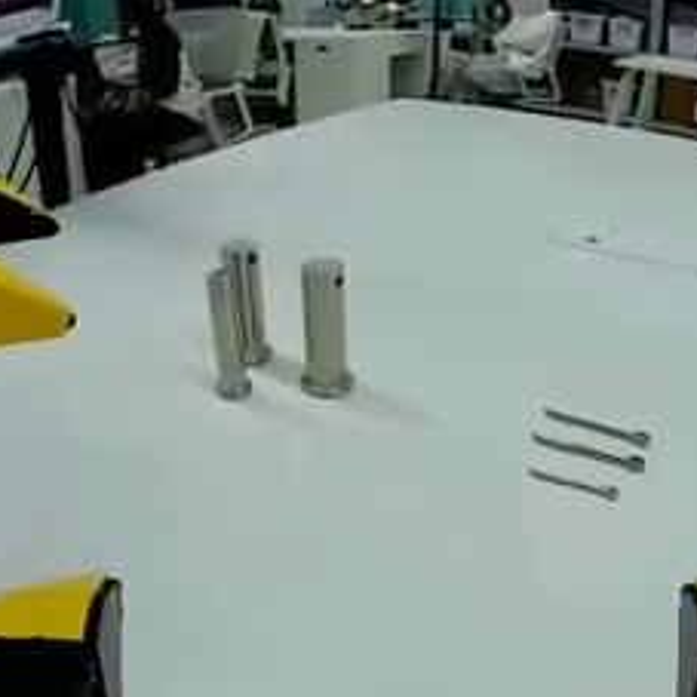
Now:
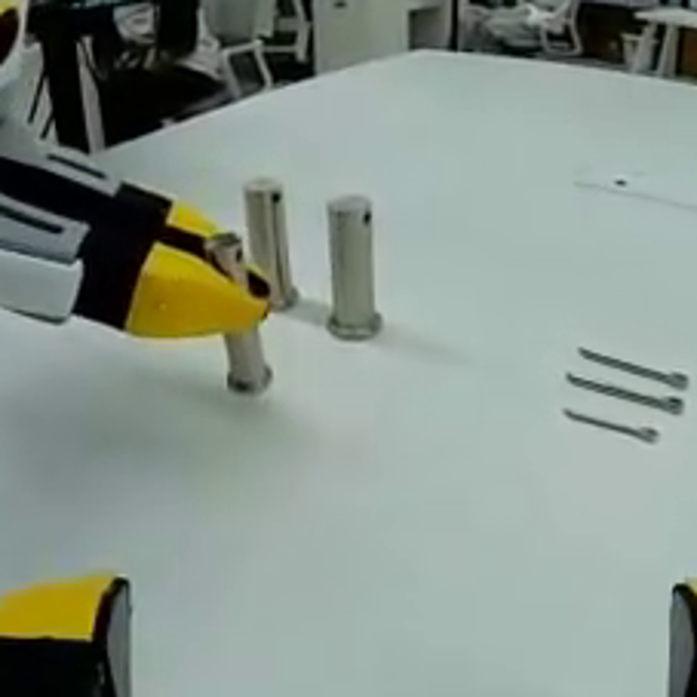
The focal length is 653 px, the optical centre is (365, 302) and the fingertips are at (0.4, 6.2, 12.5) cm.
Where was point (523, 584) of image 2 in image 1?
[488, 635]
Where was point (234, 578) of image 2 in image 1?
[213, 618]
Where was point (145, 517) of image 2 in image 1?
[127, 556]
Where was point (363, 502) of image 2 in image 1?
[335, 553]
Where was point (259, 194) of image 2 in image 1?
[235, 255]
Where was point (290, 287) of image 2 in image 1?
[264, 344]
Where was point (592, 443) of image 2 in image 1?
[556, 501]
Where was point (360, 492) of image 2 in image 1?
[334, 544]
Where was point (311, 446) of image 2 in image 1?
[288, 497]
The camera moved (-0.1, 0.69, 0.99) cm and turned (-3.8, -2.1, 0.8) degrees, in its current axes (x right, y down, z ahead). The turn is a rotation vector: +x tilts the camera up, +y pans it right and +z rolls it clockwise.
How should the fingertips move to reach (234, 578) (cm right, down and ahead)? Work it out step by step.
In image 1: (213, 618)
Lens distortion: too large to triangulate
Estimated depth ≈ 18.6 cm
Right of the camera ≈ -4.0 cm
Down from the camera ≈ 8.5 cm
Offset = (right, down, depth) - fingertips = (-4.0, 8.5, 18.6) - (0.4, 6.2, 12.5) = (-4.4, 2.3, 6.1) cm
Would the fingertips close on that exact spot? no
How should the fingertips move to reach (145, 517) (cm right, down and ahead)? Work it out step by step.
In image 1: (127, 556)
Lens distortion: too large to triangulate
Estimated depth ≈ 20.8 cm
Right of the camera ≈ -7.6 cm
Down from the camera ≈ 7.4 cm
Offset = (right, down, depth) - fingertips = (-7.6, 7.4, 20.8) - (0.4, 6.2, 12.5) = (-8.0, 1.2, 8.3) cm
Would the fingertips close on that exact spot? no
